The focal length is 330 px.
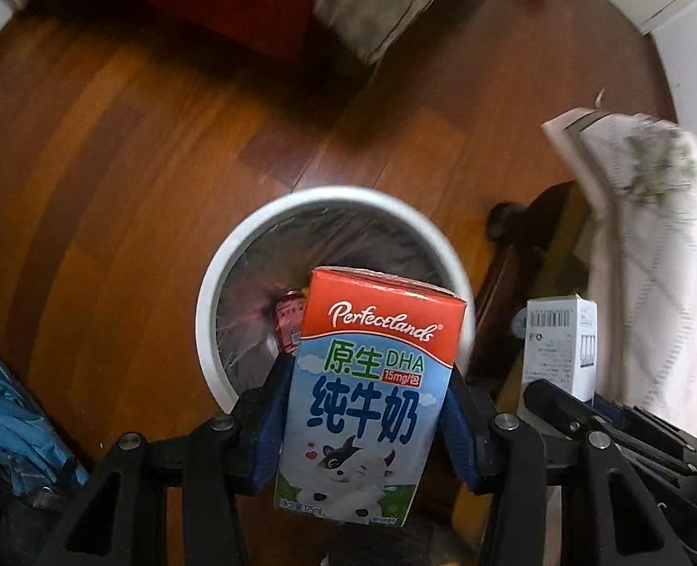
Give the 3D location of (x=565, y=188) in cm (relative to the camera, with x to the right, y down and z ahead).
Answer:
(34.3, -14.8, 41.6)

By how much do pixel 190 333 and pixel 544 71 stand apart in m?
1.144

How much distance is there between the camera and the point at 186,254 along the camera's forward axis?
515 mm

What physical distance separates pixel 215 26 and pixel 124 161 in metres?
0.316

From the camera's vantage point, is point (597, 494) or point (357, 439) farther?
point (357, 439)

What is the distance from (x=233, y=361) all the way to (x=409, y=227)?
0.210m

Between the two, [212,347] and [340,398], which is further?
[212,347]

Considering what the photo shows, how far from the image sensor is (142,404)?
1.587 feet

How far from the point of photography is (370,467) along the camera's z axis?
8.9cm

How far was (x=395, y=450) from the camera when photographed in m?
0.089

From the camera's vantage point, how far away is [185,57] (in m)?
0.523

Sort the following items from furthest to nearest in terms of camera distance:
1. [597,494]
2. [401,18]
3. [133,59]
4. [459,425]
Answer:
[133,59], [401,18], [459,425], [597,494]

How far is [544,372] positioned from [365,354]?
0.120m

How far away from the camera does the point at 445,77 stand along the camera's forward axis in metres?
0.623

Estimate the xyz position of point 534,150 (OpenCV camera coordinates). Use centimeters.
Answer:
(45.2, -32.3, 65.4)

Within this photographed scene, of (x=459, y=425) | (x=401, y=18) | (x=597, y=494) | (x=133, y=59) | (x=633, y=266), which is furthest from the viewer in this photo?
(x=133, y=59)

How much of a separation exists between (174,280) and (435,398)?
0.534 meters

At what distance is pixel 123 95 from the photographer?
496 millimetres

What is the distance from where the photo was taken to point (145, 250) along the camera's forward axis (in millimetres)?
502

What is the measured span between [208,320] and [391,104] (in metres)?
0.564

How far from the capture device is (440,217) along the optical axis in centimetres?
59.5

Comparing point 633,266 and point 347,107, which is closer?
point 633,266

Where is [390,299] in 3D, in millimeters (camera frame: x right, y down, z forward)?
(12, 5, 92)
